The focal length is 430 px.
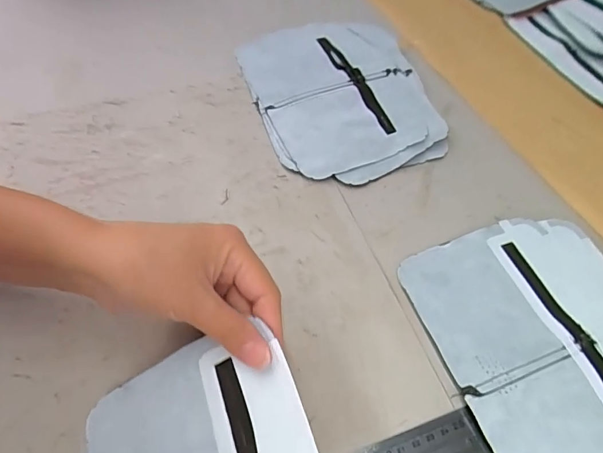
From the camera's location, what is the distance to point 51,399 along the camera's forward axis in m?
0.264

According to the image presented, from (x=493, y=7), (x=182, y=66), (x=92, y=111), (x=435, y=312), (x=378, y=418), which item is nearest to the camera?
(x=378, y=418)

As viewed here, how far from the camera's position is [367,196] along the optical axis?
1.201 feet

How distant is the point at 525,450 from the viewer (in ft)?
0.838

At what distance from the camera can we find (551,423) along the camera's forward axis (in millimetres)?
262

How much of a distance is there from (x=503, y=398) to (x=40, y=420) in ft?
0.933

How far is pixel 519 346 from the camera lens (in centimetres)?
28.9

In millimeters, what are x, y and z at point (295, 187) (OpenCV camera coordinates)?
(-5, -34, 370)

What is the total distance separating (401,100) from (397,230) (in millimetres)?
139

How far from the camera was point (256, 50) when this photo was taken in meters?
0.454

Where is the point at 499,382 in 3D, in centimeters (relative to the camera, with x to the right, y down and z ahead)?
(12.7, 10.0, 27.5)

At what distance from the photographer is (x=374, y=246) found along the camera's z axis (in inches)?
13.37

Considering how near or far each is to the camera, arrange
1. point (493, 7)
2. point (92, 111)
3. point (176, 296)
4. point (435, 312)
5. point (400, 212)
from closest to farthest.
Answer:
point (176, 296) → point (435, 312) → point (400, 212) → point (92, 111) → point (493, 7)

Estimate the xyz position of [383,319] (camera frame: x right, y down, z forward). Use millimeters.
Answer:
(58, 66, 305)

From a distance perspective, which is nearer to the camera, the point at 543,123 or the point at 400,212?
the point at 400,212

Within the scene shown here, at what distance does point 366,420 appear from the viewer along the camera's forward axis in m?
0.268

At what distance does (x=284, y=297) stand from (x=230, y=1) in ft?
1.508

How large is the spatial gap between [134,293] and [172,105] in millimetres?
244

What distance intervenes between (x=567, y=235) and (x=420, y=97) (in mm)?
179

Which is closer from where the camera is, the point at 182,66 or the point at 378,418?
the point at 378,418

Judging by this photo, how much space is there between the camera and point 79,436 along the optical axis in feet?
0.837

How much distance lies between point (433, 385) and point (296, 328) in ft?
0.320

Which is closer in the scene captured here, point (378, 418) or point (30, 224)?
point (30, 224)
